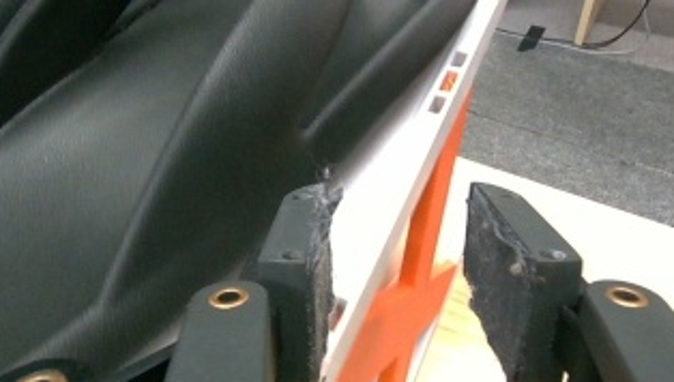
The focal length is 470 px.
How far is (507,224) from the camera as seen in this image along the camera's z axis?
0.267 feet

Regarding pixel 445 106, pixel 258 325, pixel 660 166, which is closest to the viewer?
pixel 258 325

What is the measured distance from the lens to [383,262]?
0.135m

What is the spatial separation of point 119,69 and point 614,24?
167.1 centimetres

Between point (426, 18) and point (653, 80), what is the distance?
140.8 cm

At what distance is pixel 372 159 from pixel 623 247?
23.3 centimetres

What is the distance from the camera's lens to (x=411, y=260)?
0.180 metres

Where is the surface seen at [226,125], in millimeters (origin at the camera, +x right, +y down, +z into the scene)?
(-30, -18, 129)

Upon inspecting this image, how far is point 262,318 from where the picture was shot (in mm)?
64

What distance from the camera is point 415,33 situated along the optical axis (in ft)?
0.538

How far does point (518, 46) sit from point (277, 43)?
1.501 m

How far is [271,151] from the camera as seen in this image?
0.451 feet

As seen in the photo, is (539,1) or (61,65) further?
(539,1)

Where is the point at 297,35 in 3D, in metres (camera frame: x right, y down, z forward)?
(-0.011, -0.044, 0.134)

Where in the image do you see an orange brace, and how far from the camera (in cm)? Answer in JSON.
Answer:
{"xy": [404, 318], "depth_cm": 18.8}

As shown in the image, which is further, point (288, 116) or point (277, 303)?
point (288, 116)

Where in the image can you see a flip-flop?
[123,155]

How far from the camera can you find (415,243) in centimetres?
17.8

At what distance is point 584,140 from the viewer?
1168mm
